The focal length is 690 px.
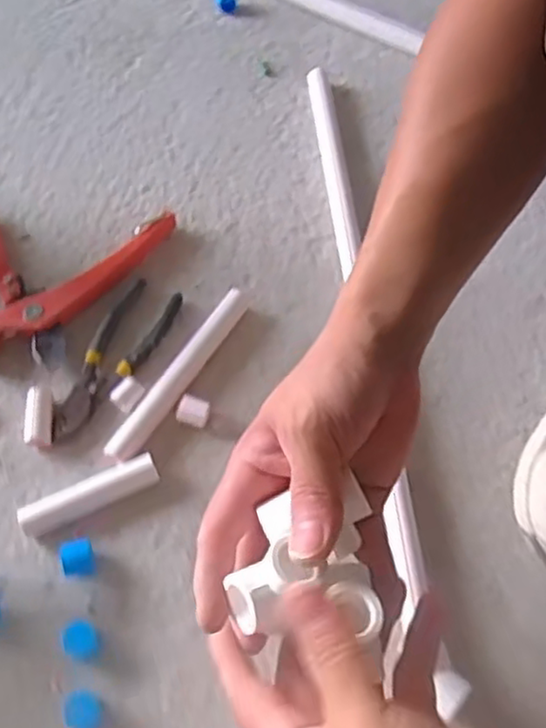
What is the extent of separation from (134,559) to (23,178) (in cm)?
39.2

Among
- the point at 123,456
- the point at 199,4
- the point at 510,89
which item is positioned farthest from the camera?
the point at 199,4

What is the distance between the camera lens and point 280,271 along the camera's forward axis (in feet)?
2.054

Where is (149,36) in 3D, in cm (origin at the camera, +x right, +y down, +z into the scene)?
(-14.3, -37.4, 77.8)

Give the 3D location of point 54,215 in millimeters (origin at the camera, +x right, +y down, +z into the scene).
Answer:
(-209, -142, 645)

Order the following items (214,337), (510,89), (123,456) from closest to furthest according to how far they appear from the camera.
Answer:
(510,89)
(123,456)
(214,337)

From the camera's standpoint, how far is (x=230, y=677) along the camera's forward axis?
13.23 inches

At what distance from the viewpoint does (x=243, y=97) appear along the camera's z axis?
73.7 cm

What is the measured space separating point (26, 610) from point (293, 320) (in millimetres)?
310

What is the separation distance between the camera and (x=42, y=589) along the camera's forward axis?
0.468m

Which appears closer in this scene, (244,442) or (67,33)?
(244,442)

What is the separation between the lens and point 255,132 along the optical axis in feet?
2.326

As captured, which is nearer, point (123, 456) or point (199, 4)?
point (123, 456)

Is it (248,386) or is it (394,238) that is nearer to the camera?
(394,238)

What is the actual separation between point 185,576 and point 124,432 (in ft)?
0.376

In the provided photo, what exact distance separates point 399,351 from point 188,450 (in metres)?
0.220

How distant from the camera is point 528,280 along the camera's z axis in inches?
24.82

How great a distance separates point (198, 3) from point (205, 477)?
58.5cm

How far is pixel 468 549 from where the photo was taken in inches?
19.99

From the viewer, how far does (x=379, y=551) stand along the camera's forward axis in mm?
375

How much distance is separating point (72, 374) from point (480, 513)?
33.1 cm

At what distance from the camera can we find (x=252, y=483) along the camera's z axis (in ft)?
1.192

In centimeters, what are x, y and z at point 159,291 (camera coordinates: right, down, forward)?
(-10.2, -6.5, 61.0)
